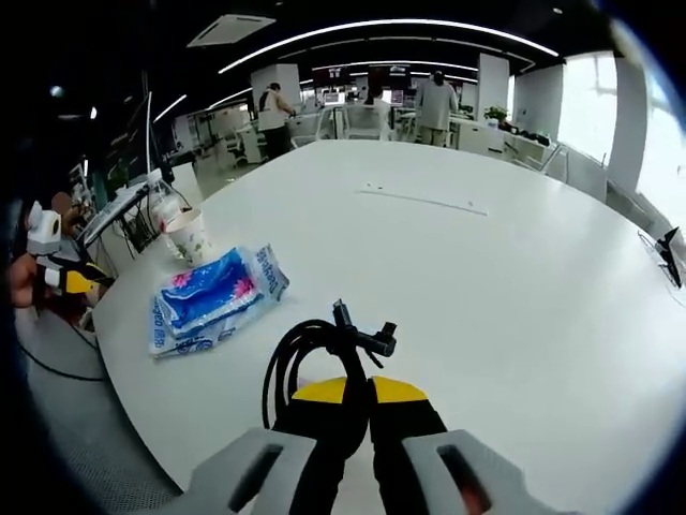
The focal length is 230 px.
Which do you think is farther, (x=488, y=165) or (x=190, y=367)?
(x=488, y=165)

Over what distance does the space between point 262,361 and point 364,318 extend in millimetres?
116

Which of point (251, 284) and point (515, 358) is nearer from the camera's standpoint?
point (515, 358)

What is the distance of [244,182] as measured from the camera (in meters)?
0.618

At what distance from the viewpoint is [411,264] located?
0.292 m

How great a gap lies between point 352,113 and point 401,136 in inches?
34.41

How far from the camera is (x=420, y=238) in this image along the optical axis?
33.3 centimetres

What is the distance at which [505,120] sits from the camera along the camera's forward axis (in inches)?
88.75

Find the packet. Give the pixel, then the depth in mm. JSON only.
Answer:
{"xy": [209, 298], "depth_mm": 238}

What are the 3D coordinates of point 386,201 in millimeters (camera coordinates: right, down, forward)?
(64, -135, 433)

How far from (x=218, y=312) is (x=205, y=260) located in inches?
5.64

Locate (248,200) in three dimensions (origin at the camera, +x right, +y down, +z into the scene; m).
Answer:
(-0.264, -0.172, 0.503)

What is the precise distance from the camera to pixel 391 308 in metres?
0.242

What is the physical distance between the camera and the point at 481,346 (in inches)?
7.69

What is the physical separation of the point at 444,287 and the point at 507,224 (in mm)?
236

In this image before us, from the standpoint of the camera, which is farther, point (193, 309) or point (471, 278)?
point (471, 278)

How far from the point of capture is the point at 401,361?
19.5 centimetres

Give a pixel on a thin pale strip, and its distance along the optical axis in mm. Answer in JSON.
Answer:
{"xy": [420, 200], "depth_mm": 433}

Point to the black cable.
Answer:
(303, 351)

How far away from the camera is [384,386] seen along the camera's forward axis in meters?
0.090
